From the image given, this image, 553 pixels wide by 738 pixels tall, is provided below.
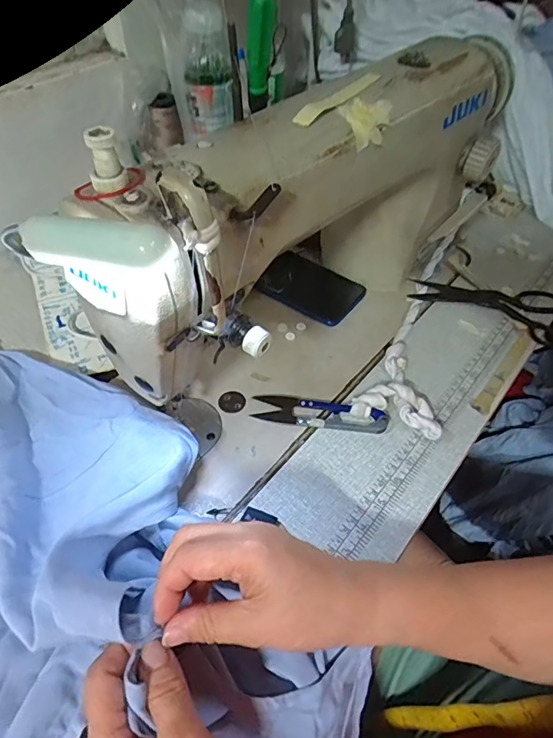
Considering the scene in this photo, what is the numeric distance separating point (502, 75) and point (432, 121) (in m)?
0.159

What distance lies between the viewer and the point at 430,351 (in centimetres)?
48.6

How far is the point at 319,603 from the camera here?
254mm

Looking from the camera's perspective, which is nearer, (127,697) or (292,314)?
(127,697)

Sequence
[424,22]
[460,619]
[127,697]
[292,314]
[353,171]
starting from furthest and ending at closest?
[424,22] > [292,314] > [353,171] > [460,619] > [127,697]

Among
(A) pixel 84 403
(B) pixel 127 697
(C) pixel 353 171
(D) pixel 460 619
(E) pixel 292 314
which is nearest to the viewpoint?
(B) pixel 127 697

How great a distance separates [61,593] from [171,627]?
2.49 inches

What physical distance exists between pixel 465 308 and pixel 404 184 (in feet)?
0.556

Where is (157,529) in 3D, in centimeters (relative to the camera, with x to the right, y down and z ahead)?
(-8.4, 11.3, 33.5)

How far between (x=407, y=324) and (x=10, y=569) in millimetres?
407

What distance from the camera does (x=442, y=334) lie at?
50.5 cm

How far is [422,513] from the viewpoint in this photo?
14.70 inches

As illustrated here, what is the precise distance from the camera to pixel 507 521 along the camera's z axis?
570 millimetres

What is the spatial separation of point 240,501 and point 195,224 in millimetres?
230

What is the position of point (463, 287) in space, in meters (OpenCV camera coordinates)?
(0.217, -0.095, 0.550)

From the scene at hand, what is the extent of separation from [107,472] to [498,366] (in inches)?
14.98

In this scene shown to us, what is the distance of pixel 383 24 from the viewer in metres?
0.651

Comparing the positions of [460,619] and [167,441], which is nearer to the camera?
[460,619]

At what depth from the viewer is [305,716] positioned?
27.9 centimetres

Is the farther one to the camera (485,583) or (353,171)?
(353,171)

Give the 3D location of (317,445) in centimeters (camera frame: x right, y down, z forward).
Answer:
(3.5, 6.6, 40.7)

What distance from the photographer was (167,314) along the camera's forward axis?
260 millimetres

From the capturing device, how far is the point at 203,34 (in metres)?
0.505
